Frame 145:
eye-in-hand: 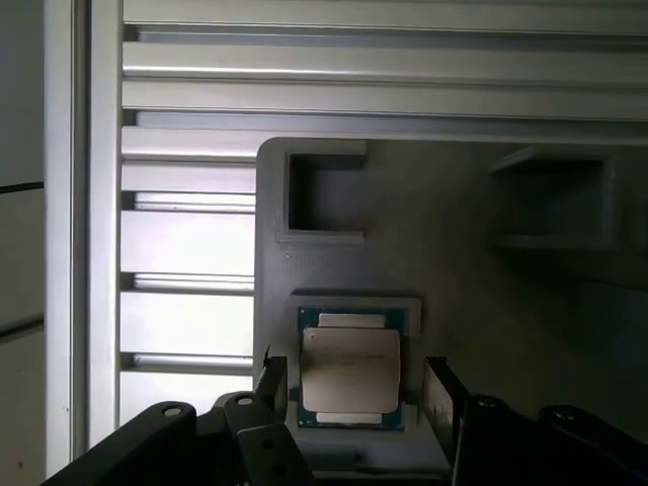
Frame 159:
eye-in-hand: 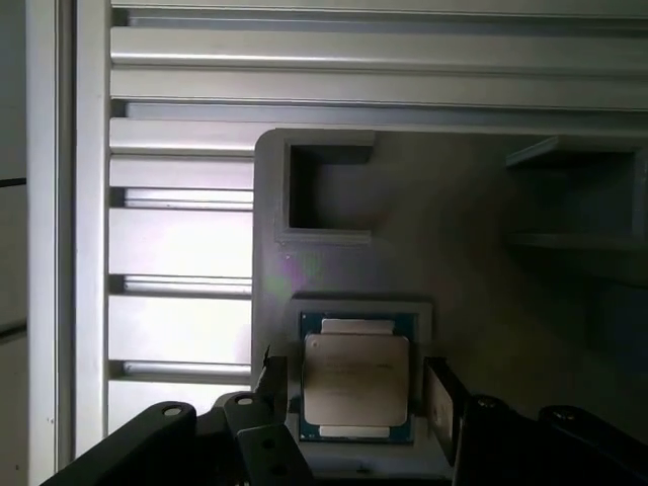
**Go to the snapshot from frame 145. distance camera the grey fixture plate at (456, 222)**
Approximately 18.3 centimeters

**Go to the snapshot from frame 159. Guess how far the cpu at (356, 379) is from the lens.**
Approximately 15.9 centimeters

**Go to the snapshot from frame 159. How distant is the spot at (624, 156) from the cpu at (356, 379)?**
Approximately 12.6 centimeters

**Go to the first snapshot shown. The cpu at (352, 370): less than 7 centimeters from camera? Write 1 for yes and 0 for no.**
0

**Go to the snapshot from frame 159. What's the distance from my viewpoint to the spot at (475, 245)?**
Approximately 17.0 centimeters

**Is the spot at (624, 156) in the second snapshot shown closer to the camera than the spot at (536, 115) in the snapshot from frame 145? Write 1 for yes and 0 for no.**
1

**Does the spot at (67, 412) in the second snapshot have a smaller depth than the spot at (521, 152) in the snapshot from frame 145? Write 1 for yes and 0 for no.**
0

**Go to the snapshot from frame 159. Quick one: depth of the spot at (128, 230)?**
Approximately 17.9 centimeters

